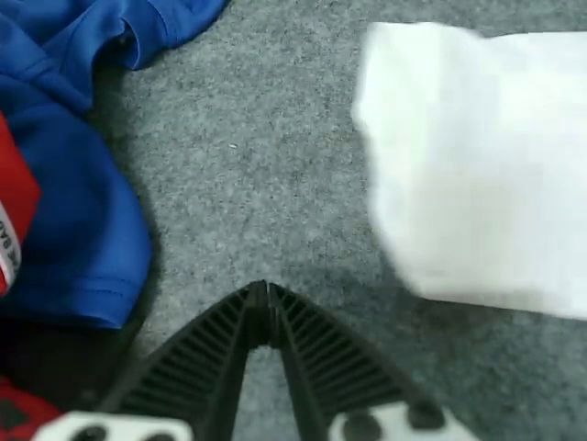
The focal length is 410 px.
Q1. the camera and the point at column 103, row 171 more than 0.3 m apart? Answer yes or no.
A1. No

Q2. The point at column 272, row 170 is how far from the camera? Use meters.
A2. It's roughly 0.183 m from the lens.

Q3. What depth does the camera see the point at column 207, row 372 at? Use meters.
A3. Estimated at 0.089 m.

Q4. Guess how far the point at column 147, row 207 is from the lens. Use meters.
A4. About 0.183 m.

Q5. Between the point at column 167, row 374 and the point at column 39, row 115, what's closest to the camera?
A5. That would be the point at column 167, row 374.

